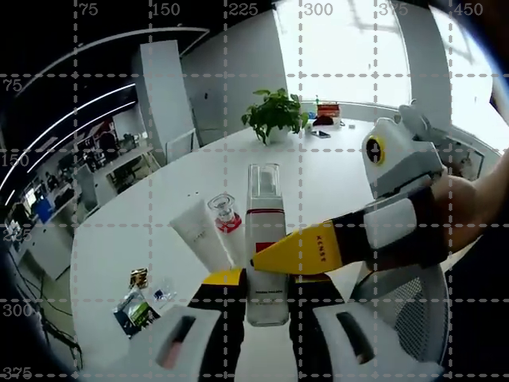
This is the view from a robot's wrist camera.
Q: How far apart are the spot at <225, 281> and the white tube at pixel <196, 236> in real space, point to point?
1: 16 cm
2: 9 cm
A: 1
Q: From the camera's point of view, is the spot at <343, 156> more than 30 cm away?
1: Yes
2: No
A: 1
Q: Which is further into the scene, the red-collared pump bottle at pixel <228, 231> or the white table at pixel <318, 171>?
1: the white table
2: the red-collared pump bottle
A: 1
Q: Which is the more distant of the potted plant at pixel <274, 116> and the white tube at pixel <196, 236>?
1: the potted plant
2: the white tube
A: 1
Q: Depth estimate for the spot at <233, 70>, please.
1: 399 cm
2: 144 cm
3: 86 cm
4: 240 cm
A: 4
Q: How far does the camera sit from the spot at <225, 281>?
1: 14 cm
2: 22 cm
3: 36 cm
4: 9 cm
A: 4
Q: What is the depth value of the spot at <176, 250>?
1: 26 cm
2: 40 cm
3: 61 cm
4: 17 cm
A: 2
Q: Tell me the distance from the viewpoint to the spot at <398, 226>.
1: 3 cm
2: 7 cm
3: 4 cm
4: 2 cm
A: 2
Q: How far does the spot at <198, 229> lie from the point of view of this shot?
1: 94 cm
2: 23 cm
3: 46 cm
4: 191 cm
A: 2
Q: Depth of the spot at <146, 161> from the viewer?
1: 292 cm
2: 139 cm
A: 1
